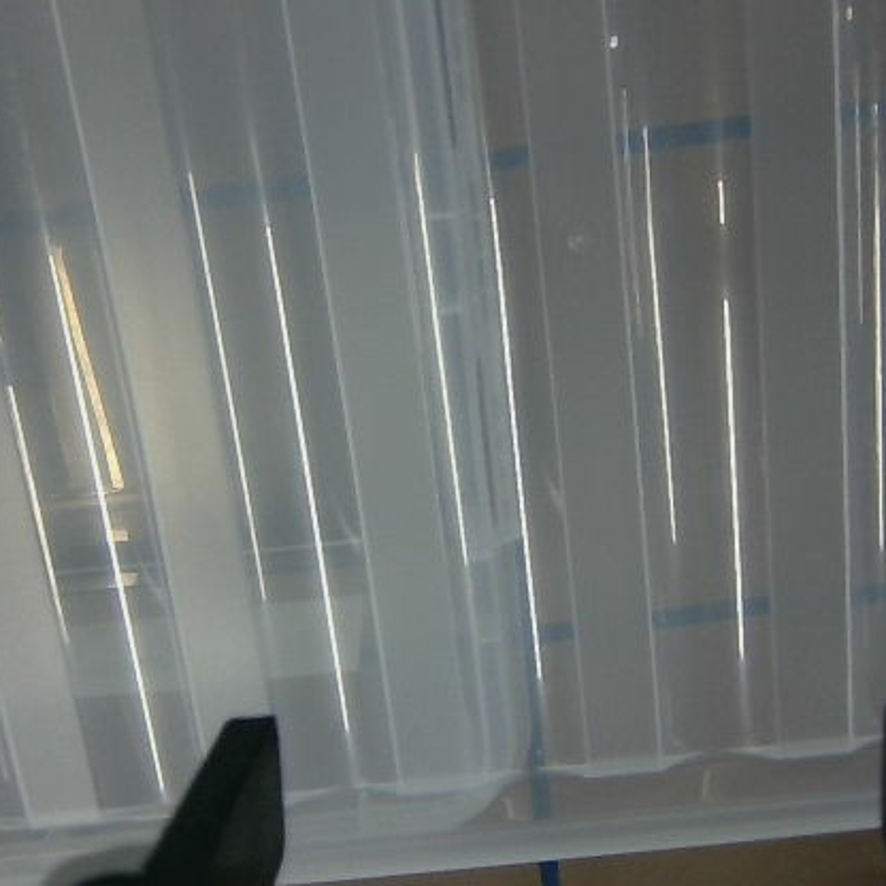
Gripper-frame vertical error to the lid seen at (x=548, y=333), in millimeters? 55 millimeters up
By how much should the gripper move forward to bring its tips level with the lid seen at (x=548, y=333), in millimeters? roughly 135 millimeters
